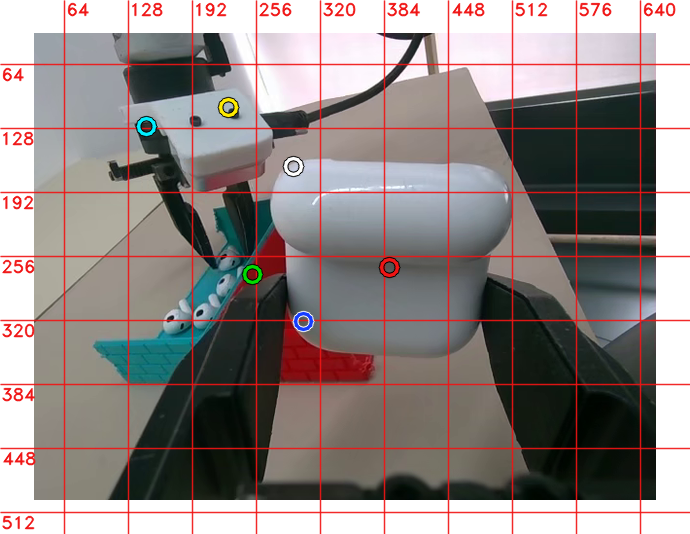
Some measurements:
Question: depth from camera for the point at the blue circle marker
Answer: 99 mm, roughly.

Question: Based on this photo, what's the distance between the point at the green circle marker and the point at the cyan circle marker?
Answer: Approximately 100 mm.

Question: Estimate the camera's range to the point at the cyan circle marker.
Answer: Looks like 207 mm.

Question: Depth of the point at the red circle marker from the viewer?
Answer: Depth: 89 mm.

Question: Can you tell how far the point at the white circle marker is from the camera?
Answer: It's about 83 mm away.

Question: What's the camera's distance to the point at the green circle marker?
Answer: Depth: 226 mm.

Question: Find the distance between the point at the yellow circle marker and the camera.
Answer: I'd estimate 186 mm.

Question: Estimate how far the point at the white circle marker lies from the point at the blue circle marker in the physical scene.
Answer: Somewhere around 39 mm.

